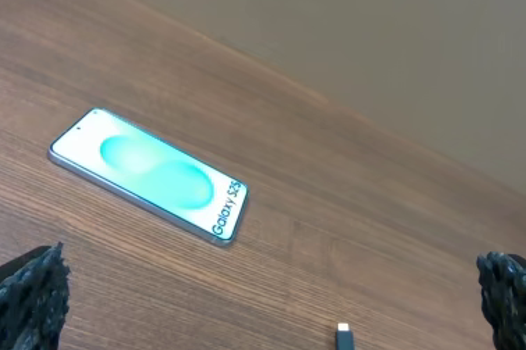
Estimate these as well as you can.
**Question:** how long the phone is? Say it as you would aloud.
**Answer:** one hundred forty-seven millimetres

